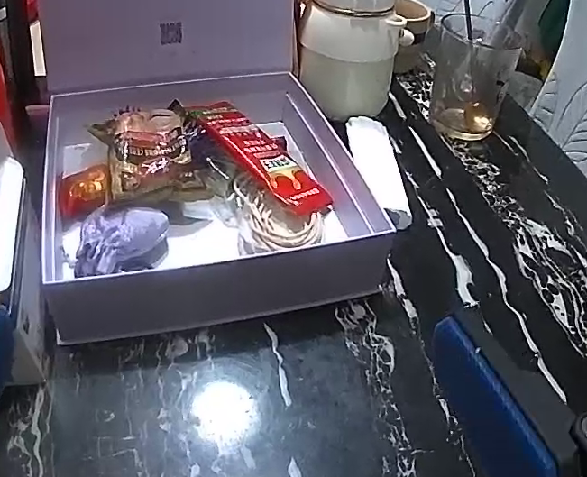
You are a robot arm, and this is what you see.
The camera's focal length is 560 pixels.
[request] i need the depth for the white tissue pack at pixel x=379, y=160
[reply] 47 cm
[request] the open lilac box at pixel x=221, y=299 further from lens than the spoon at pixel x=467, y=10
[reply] no
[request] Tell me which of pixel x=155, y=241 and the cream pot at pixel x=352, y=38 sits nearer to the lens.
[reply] pixel x=155, y=241
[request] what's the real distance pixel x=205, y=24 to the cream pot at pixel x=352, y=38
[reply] 13 cm
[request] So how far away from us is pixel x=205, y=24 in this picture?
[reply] 44 cm
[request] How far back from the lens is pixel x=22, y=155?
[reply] 45 cm
